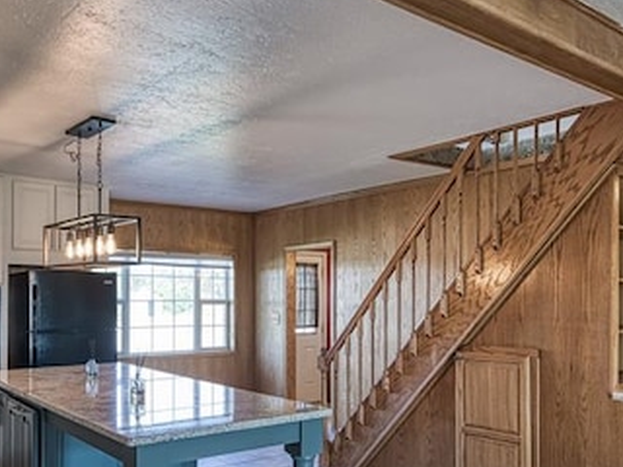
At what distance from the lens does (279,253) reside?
301 inches

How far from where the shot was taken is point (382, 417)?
15.8 ft

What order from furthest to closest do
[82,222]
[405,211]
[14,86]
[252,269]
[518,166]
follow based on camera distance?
[252,269] → [405,211] → [518,166] → [82,222] → [14,86]

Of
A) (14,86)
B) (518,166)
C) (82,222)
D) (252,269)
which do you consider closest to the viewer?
(14,86)

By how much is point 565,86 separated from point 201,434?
2561 mm

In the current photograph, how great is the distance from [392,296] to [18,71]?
170 inches

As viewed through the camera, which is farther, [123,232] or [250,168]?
[123,232]

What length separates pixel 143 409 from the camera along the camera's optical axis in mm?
2764

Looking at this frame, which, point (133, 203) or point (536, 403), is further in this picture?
point (133, 203)

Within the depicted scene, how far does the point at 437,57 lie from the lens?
122 inches

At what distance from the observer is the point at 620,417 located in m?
3.77

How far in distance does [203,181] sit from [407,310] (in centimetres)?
229

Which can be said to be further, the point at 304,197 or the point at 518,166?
the point at 304,197

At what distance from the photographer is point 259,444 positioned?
2.67 m

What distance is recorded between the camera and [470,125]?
4.28 metres

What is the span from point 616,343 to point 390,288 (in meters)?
2.70

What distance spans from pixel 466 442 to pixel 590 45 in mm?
2636

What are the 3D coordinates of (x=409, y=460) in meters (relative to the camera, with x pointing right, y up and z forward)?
(0.70, -1.67, 4.75)

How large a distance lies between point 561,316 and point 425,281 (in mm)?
2077

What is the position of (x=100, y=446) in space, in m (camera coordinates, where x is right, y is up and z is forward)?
(-0.87, -0.89, 2.48)

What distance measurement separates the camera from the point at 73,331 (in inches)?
200

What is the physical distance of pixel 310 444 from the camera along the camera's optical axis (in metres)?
2.87

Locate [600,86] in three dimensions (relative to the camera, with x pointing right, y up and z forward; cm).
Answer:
(118, 61, 302)
